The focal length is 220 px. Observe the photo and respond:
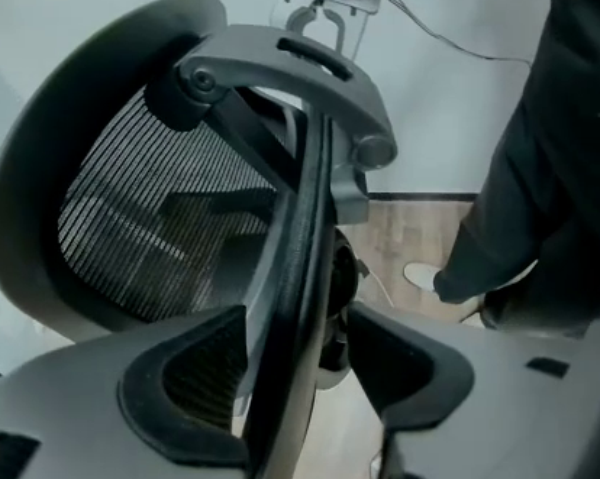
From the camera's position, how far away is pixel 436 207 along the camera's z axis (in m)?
1.068

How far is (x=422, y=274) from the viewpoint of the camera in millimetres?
914

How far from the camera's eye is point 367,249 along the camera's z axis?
1103mm

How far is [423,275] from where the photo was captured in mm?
907

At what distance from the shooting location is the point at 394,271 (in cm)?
101.4

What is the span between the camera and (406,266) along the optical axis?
989 millimetres

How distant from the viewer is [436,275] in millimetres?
841

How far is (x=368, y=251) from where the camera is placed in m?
1.096

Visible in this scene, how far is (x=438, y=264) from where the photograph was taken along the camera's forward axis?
37.34 inches
